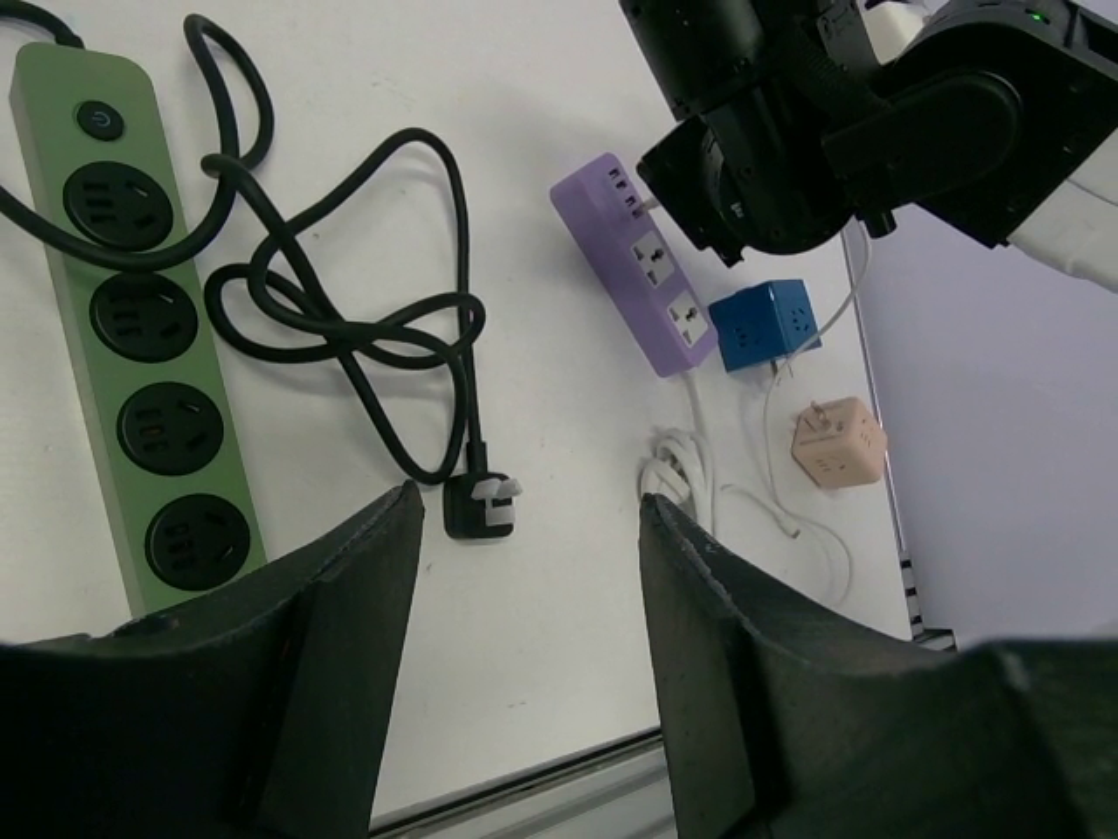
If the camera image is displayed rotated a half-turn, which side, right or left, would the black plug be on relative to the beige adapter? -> right
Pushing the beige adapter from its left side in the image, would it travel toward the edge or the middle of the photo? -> the edge
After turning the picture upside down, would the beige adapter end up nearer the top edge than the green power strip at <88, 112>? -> yes
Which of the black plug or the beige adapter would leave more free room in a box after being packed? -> the black plug
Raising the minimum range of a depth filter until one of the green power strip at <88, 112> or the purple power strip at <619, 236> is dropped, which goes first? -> the green power strip
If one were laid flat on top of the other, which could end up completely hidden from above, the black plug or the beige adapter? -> the black plug
